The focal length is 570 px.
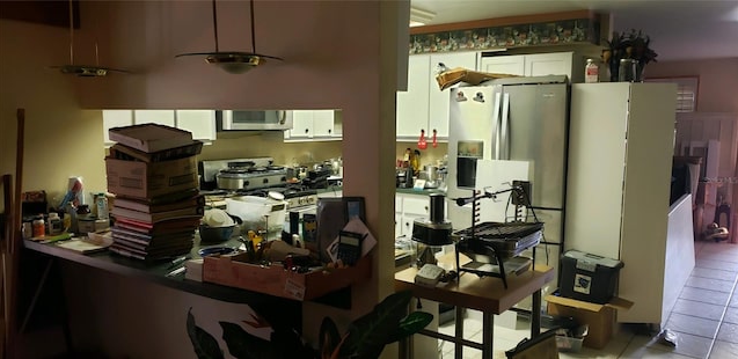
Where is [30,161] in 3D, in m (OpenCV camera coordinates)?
(-1.70, -0.09, 2.86)

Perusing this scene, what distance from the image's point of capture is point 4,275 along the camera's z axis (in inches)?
108

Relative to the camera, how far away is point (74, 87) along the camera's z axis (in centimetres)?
301

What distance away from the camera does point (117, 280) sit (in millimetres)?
3061

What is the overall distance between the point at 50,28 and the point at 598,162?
3.52 metres

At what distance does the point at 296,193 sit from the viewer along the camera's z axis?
462 centimetres

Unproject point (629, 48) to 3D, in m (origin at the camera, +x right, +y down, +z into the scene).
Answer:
(1.86, -0.94, 4.08)

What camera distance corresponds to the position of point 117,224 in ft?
8.08

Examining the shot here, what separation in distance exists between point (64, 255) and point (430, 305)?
178 centimetres

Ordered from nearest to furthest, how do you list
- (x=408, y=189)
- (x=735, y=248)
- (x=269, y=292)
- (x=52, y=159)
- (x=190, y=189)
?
(x=269, y=292) → (x=190, y=189) → (x=52, y=159) → (x=408, y=189) → (x=735, y=248)

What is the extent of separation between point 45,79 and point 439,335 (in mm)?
2304

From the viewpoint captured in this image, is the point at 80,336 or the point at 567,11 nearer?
the point at 80,336

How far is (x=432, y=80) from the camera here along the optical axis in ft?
17.2

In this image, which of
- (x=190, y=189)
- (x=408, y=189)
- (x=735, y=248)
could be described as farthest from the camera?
(x=735, y=248)

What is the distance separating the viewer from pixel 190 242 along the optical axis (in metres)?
2.52

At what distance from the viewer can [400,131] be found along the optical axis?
17.8ft

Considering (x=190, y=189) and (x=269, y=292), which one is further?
(x=190, y=189)

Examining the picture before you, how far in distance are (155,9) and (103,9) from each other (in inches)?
16.6

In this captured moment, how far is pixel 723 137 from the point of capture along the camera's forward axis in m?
7.36

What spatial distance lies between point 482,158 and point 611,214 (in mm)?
1013

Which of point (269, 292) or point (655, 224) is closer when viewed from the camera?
point (269, 292)

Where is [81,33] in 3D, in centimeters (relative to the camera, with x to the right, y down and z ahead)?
(-151, -77, 299)

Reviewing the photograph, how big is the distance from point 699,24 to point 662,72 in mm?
3095
